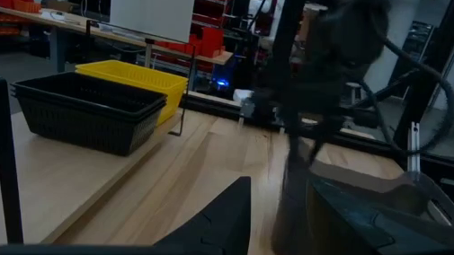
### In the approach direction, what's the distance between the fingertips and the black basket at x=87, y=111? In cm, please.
23.6 cm

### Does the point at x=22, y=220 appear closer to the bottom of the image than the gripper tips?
Yes

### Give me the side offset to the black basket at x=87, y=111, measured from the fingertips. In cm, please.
Left: 21.1 cm

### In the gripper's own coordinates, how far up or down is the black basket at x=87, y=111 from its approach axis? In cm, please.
Down: 2.8 cm

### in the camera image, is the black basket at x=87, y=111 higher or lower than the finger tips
Higher

